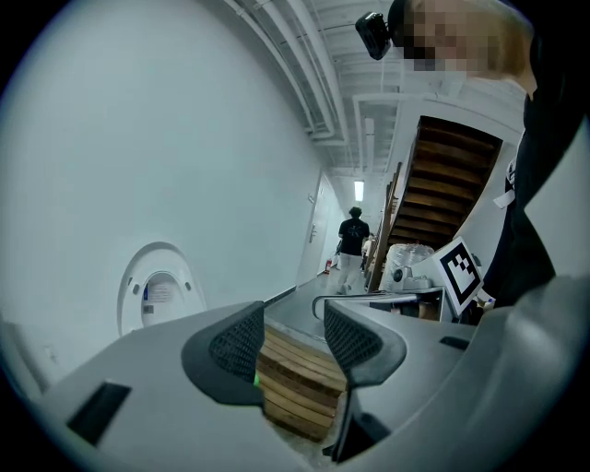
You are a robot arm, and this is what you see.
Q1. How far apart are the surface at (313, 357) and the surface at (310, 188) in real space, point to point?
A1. I get 1.990 metres.

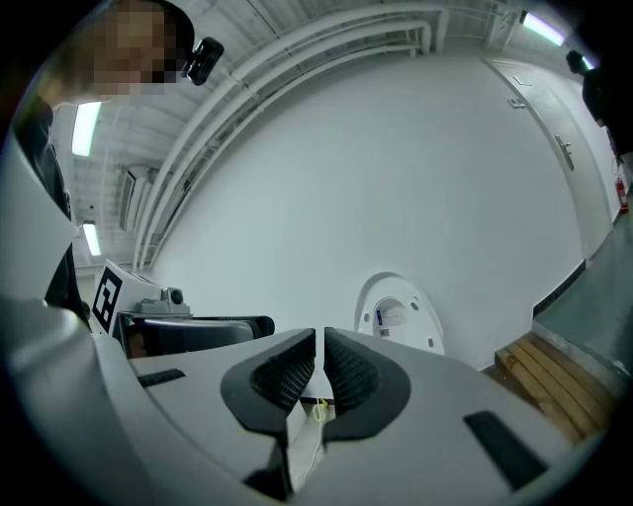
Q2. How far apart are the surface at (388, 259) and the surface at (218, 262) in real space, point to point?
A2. I get 1.518 metres.

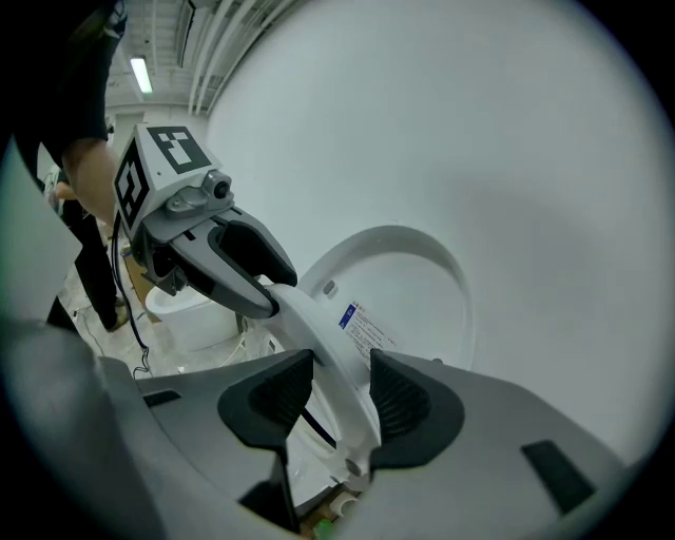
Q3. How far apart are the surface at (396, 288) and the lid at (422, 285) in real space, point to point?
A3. I get 0.048 metres.

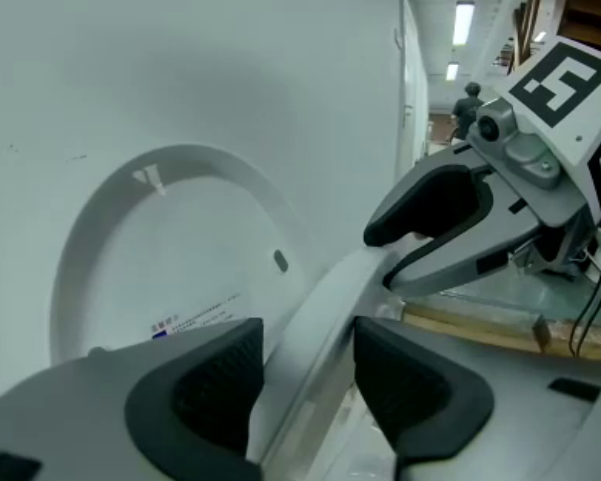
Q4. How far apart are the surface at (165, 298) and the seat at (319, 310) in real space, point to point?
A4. I get 0.211 metres.

